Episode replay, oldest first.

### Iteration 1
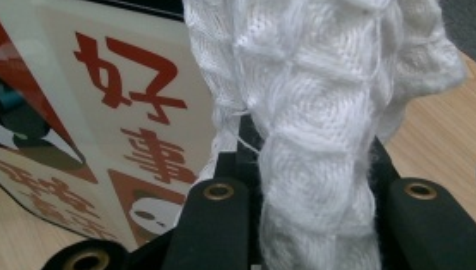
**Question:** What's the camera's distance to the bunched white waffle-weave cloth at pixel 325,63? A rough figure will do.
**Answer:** 61 millimetres.

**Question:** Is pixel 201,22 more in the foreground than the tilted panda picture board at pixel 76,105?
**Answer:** Yes.


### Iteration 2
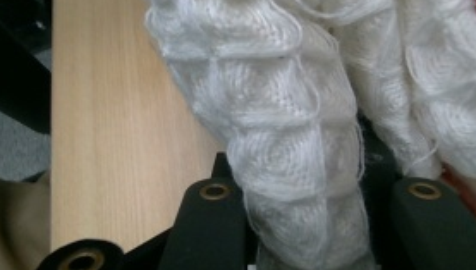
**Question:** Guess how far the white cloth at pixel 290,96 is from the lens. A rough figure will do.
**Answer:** 67 millimetres.

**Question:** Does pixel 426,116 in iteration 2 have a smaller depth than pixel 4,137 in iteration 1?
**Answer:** Yes.

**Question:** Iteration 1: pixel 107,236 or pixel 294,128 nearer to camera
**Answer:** Pixel 294,128.

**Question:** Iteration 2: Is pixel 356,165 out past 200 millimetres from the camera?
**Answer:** No.

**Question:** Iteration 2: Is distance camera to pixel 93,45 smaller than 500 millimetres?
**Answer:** Yes.

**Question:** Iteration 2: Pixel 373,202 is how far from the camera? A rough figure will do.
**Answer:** 79 millimetres.

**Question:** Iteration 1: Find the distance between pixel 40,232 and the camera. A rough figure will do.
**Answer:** 413 millimetres.

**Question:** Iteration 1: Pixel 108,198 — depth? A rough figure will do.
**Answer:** 275 millimetres.

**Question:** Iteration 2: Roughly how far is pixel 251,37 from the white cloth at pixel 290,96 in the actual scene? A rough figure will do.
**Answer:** 13 millimetres.

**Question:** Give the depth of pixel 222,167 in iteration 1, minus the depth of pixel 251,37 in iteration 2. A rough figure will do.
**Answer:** 22 millimetres.

